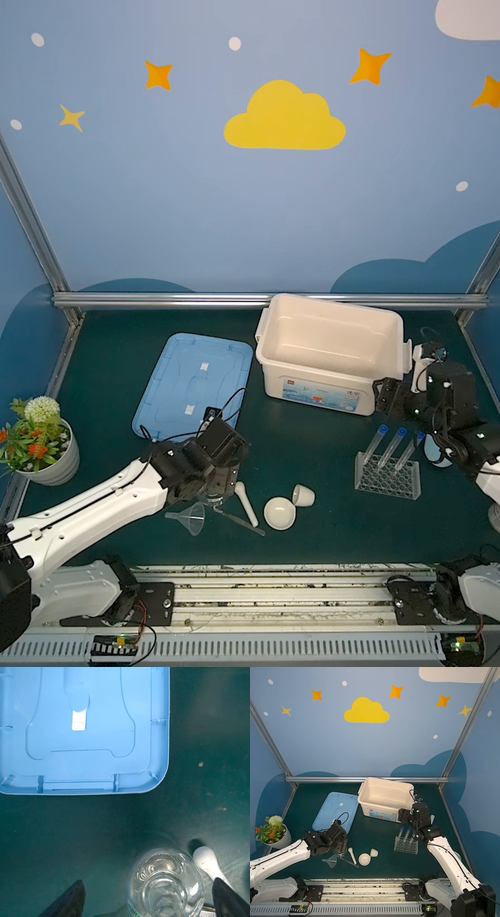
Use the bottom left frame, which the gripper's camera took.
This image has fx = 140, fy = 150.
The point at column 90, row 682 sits 8 inches from the camera.
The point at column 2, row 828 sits 9 inches from the camera.
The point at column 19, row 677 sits 9 inches from the camera.
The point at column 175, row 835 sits 7 inches from the camera.
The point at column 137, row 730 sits 7 inches from the camera.
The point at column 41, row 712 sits 9 inches from the camera.
